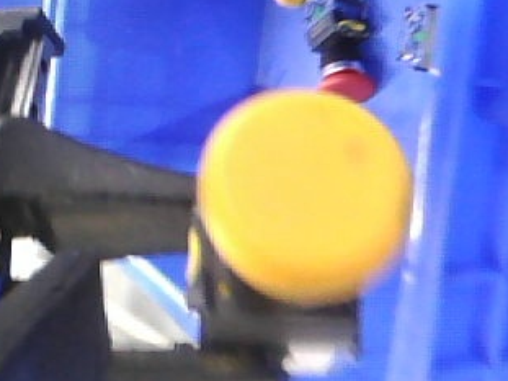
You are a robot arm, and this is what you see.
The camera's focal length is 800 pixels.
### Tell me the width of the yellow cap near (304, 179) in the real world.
3.9 centimeters

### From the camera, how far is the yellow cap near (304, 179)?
14.5 centimeters

